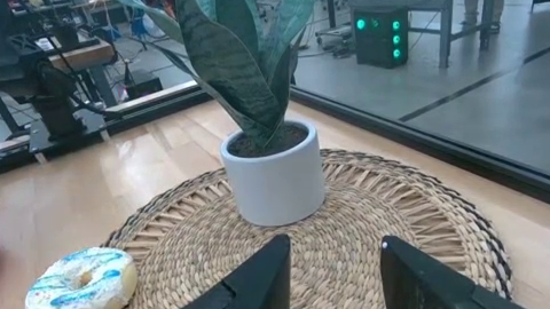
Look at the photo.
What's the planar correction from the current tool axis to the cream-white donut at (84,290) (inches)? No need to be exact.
Left: 7 in, down: 5 in.
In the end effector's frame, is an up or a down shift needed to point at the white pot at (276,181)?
Down.
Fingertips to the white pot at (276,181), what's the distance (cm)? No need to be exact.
23 cm.
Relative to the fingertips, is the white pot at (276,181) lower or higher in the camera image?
Higher.
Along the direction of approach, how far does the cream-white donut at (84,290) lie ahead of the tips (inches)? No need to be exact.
6 in.
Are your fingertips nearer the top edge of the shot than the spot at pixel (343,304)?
Yes.
